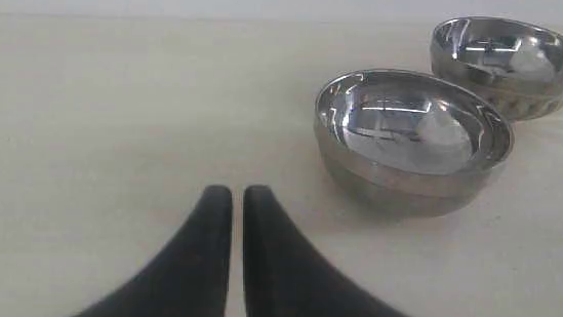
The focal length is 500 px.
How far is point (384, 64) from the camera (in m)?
0.592
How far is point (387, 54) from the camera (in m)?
0.613
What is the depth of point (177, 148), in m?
0.446
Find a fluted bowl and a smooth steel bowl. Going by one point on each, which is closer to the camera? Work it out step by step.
Fluted bowl: at (504, 63), depth: about 50.0 cm
Smooth steel bowl: at (413, 140), depth: about 39.2 cm
Depths: 39.2 < 50.0
Answer: smooth steel bowl
